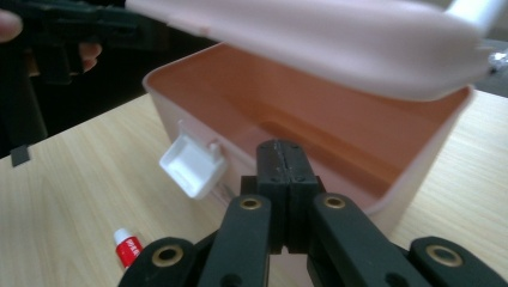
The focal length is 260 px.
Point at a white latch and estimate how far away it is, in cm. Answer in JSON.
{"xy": [193, 164], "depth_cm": 16.6}
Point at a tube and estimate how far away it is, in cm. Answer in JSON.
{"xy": [127, 248], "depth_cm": 22.3}
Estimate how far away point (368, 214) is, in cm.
8.7
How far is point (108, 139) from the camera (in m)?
0.38
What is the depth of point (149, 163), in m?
0.33
